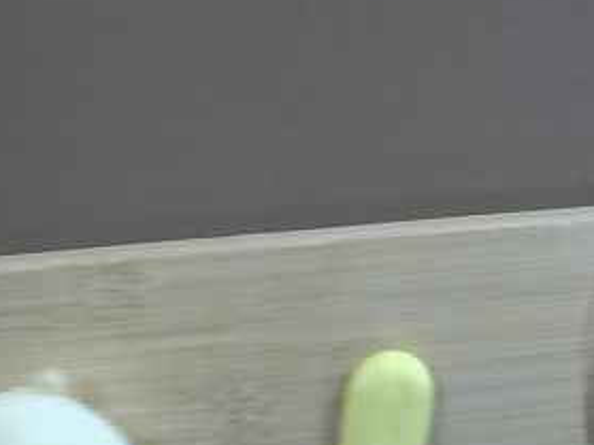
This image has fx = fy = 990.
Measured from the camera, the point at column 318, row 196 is 10.3 inches away.
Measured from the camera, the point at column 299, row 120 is 10.2 inches away.
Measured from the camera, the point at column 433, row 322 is 10.0 inches away.
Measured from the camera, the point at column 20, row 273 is 9.0 inches away.
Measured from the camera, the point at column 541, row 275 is 10.2 inches away.
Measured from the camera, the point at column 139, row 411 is 9.4 inches away.
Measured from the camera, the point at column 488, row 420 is 10.2 inches away.
